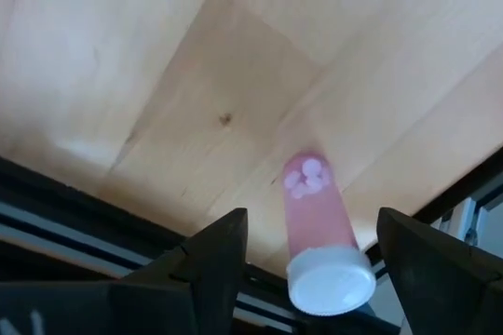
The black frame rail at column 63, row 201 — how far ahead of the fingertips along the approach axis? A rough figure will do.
Roughly 1 inch ahead of the tips.

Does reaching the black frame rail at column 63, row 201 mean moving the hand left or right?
The black frame rail at column 63, row 201? left.

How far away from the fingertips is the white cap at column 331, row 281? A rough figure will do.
Estimated at 1 inch.

